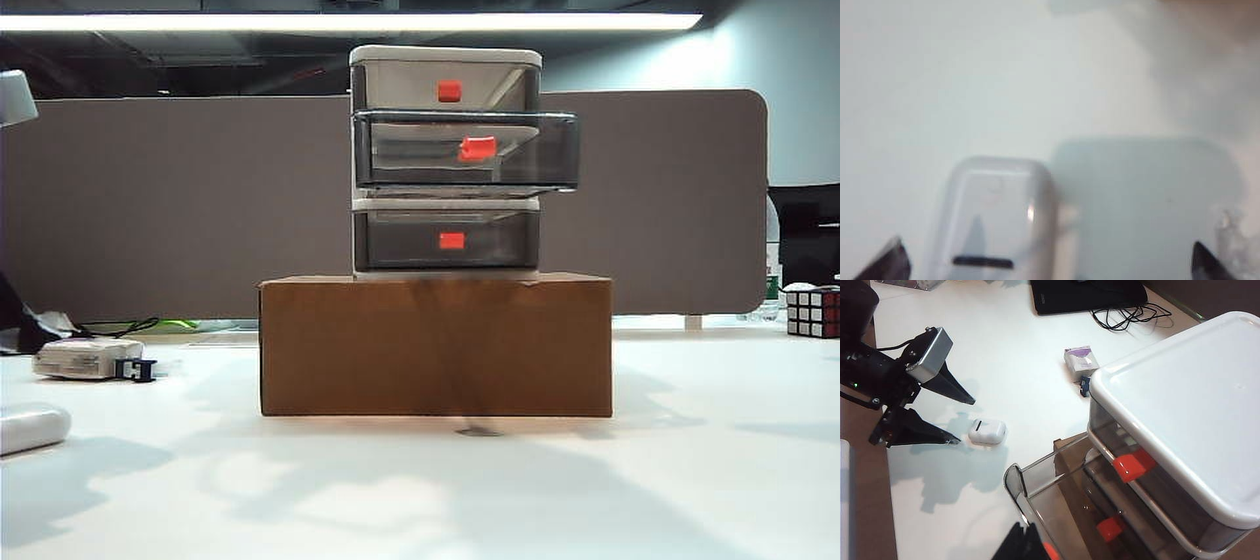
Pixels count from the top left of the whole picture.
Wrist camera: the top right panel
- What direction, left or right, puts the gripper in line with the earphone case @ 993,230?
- Left
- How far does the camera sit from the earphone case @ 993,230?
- 15.2 centimetres
